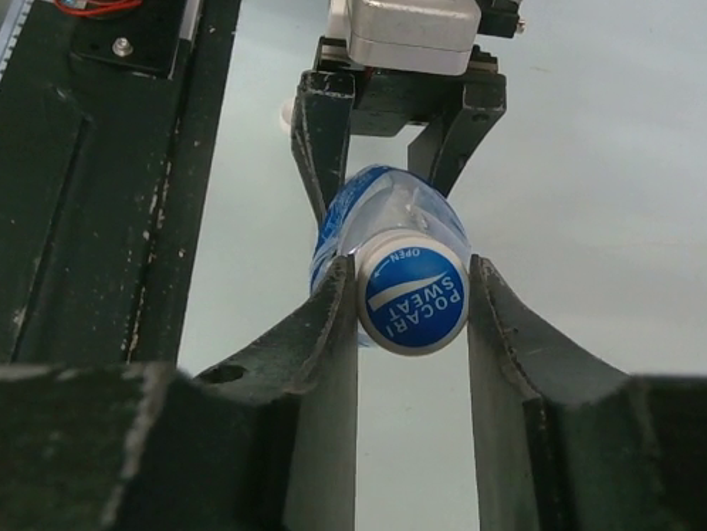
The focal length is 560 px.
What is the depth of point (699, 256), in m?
0.58
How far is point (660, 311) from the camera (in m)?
0.54
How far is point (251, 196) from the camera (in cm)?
43.4
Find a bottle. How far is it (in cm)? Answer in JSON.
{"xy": [402, 230], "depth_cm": 14.4}
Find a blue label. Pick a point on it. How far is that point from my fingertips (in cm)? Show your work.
Where the fingertips would meet: pixel (417, 267), depth ≈ 14.9 cm
Blue label: pixel (413, 290), depth ≈ 13.4 cm
Forward = object depth - fingertip depth = 13.4 - 14.9 = -1.5 cm
Right of the fingertips ≈ -0.1 cm
Down from the fingertips ≈ 0.4 cm
Total distance = √(forward² + right² + down²) = √((-1.5)² + (-0.1)² + 0.4²) = 1.6 cm
